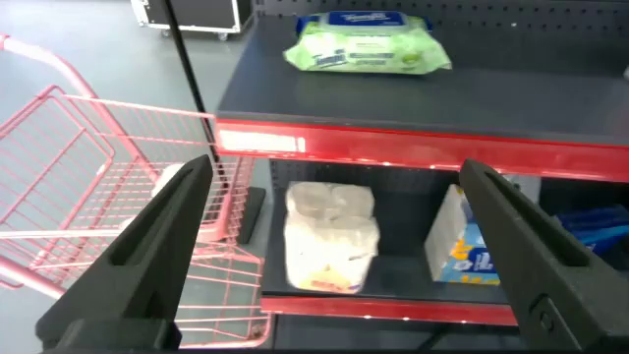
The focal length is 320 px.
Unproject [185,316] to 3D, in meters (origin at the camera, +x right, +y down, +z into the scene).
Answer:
(-0.440, 0.457, 1.107)

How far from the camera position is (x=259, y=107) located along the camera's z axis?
1.194 ft

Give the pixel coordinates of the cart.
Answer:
(88,187)

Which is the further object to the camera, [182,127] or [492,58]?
[182,127]

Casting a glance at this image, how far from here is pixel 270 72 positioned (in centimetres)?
42.5

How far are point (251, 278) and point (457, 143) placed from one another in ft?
3.423

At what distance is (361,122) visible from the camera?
35.2 cm

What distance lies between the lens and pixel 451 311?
0.658m

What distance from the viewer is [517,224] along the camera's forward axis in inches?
3.64

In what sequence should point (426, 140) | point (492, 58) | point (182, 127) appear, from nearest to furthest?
point (426, 140) < point (492, 58) < point (182, 127)

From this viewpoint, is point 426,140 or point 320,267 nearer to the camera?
point 426,140

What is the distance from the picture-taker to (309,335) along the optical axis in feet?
3.327

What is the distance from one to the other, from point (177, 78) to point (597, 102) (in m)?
2.331

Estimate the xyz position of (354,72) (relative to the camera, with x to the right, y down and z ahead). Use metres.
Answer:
(0.054, -0.148, 0.435)

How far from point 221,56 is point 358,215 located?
2.240 meters

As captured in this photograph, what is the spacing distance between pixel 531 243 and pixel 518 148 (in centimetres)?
31.2

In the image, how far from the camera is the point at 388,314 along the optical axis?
662 millimetres

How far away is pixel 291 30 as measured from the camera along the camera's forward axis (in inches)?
20.80
